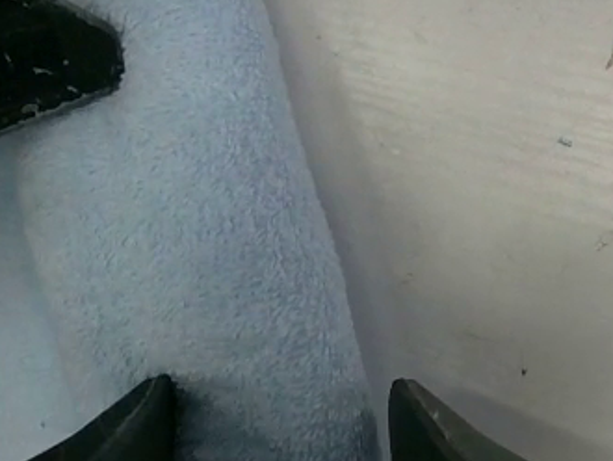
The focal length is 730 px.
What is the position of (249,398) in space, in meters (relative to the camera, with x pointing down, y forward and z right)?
(0.033, 0.141, -0.011)

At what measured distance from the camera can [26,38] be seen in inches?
5.17

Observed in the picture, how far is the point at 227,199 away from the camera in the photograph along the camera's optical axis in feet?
0.47

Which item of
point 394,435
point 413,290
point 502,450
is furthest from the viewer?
point 413,290

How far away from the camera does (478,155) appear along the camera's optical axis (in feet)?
0.53

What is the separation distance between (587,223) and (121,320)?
0.319 feet

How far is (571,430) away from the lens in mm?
152

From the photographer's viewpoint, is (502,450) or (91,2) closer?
(502,450)

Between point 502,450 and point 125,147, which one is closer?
point 502,450

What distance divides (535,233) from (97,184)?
9.1 cm

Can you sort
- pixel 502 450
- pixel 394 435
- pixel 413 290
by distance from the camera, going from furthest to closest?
pixel 413 290, pixel 394 435, pixel 502 450

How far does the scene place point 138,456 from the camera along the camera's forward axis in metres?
0.11

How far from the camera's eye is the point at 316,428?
0.14 meters

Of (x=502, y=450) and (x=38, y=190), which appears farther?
(x=38, y=190)

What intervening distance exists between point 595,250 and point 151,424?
9.5 cm

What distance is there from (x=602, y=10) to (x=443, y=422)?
0.299 feet

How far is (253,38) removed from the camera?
6.05 inches

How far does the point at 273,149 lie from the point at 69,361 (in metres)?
0.06

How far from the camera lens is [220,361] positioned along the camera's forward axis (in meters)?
0.14

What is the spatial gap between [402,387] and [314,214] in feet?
0.13

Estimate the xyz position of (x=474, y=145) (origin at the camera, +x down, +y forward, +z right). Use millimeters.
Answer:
(-18, 160, 36)

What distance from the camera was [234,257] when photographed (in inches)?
5.57

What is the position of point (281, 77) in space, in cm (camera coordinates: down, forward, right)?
(-3.2, 15.8, -0.5)
